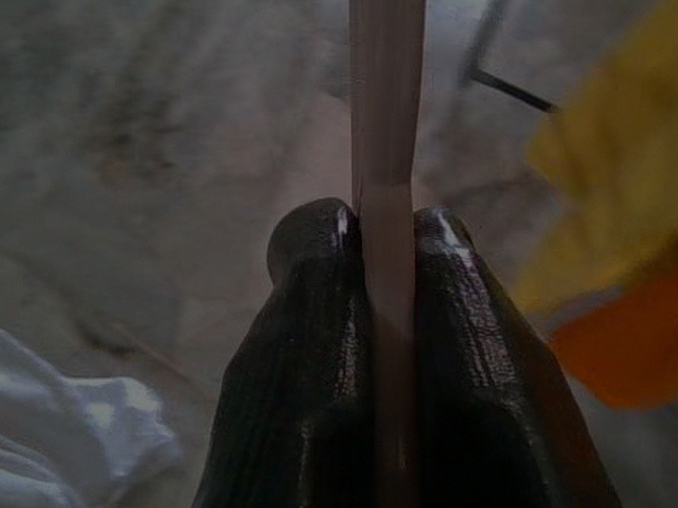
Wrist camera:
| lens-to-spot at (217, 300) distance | 0.783 m |
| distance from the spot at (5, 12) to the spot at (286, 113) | 0.496 m |
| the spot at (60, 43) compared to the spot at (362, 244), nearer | The spot at (362, 244) |
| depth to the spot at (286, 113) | 0.929 m |
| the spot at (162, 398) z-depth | 0.718 m |
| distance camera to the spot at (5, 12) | 0.962 m |
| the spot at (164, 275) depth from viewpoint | 0.793 m |
